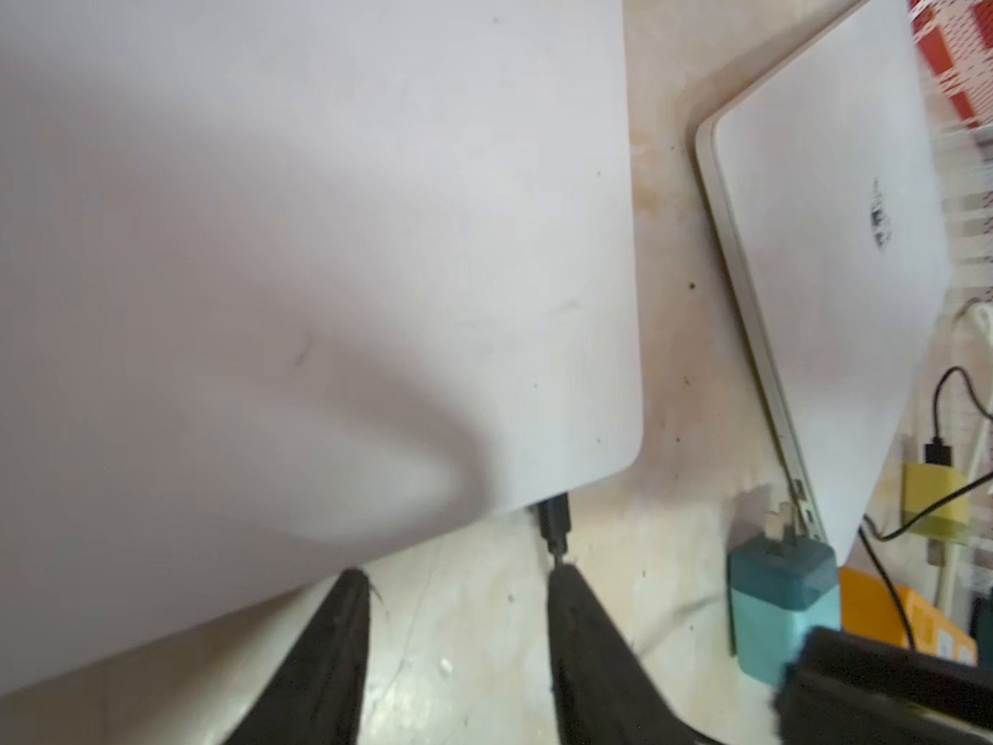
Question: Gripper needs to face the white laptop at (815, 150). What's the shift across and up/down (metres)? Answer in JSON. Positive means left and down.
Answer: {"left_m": -0.17, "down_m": -0.05}

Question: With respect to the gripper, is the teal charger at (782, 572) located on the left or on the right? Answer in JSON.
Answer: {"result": "right"}

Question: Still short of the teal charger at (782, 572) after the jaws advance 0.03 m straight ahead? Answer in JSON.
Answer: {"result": true}

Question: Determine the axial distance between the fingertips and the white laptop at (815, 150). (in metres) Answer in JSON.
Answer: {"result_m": 0.17}

